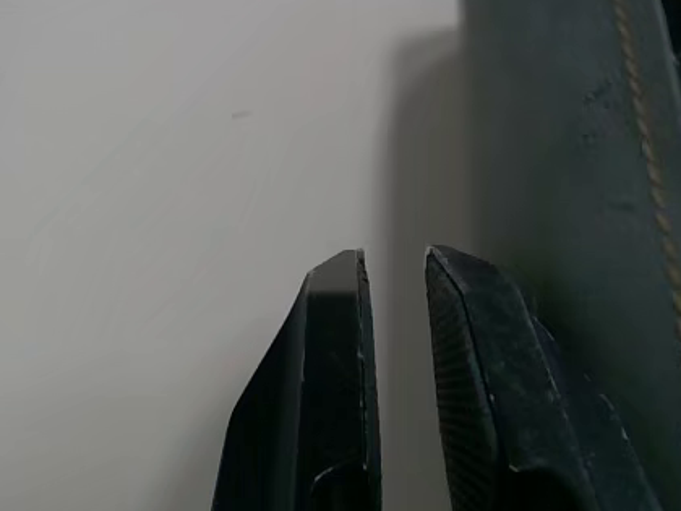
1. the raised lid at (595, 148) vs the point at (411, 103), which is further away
the point at (411, 103)
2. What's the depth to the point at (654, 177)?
3.1 in
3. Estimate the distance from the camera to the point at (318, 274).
3.3 in
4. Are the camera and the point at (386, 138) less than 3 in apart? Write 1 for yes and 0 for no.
0
